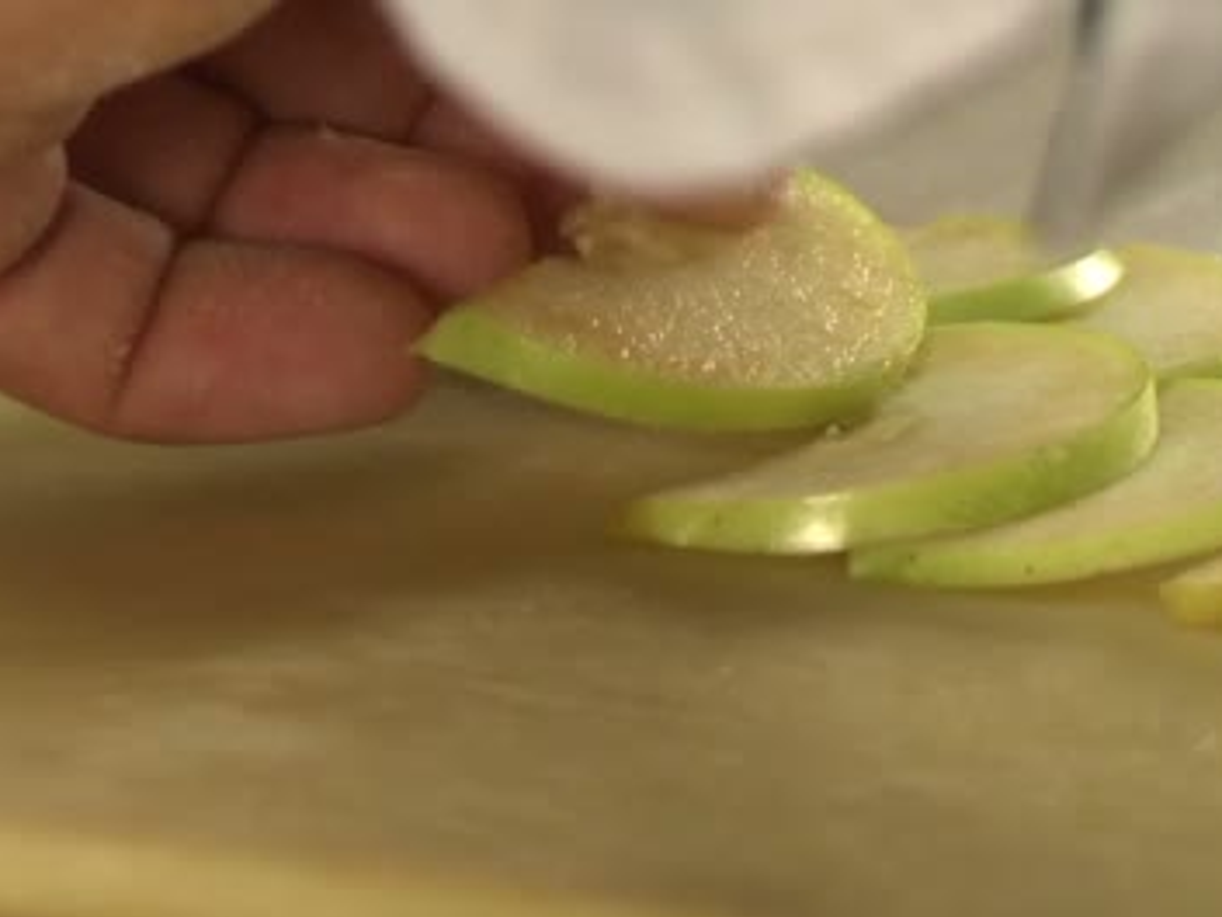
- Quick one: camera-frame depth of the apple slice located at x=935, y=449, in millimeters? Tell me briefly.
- Roughly 472 millimeters.
